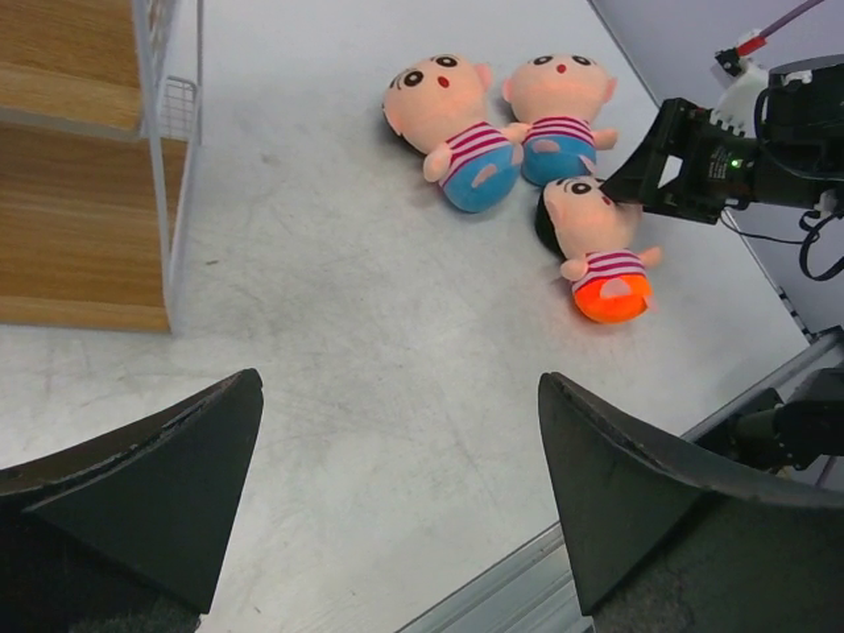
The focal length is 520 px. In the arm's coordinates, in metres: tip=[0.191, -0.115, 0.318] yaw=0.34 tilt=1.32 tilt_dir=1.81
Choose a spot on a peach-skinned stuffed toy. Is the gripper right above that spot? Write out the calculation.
Peach-skinned stuffed toy: pixel (435, 102)
Where the gripper would land: (277, 488)
Gap right in the picture ≈ 0.100 m
Gap up in the picture ≈ 0.363 m
Picture right, in the arm's axes = (cos(yaw), sin(yaw)) = (cos(0.34), sin(0.34)) = (0.943, 0.333)
Picture up, in the arm's axes = (-sin(yaw), cos(yaw)) = (-0.333, 0.943)
Move = gap right · picture right + gap up · picture up = 0.100 · (0.943, 0.333) + 0.363 · (-0.333, 0.943) = (-0.027, 0.376) m
New position = tip + move = (0.191, -0.115) + (-0.027, 0.376) = (0.164, 0.261) m
Length of the move = √((-0.027)² + 0.376²) = 0.377 m
Lined up (within 0.02 m)? 0.377 ≥ 0.02, so no
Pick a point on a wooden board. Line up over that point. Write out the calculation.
Wooden board: pixel (81, 257)
Where the gripper would land: (277, 488)
Gap right in the picture ≈ -0.175 m
Gap up in the picture ≈ 0.165 m
Picture right, in the arm's axes = (cos(yaw), sin(yaw)) = (cos(0.34), sin(0.34)) = (0.943, 0.333)
Picture up, in the arm's axes = (-sin(yaw), cos(yaw)) = (-0.333, 0.943)
Move = gap right · picture right + gap up · picture up = -0.175 · (0.943, 0.333) + 0.165 · (-0.333, 0.943) = (-0.220, 0.097) m
New position = tip + move = (0.191, -0.115) + (-0.220, 0.097) = (-0.029, -0.018) m
Length of the move = √((-0.220)² + 0.097²) = 0.240 m
Already lined up (within 0.02 m)? 0.240 ≥ 0.02, so no
